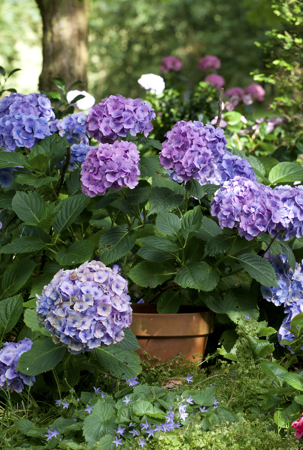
Question: Distance of the terracotta flower pot from the lens?
Answer: 1.35 meters.

Question: Camera-to-pink hydrangea bloom at (110, 168) range?
Answer: 1.27 meters.

Question: Point (33, 363): less than 2 meters from camera? True or false?
Answer: True.

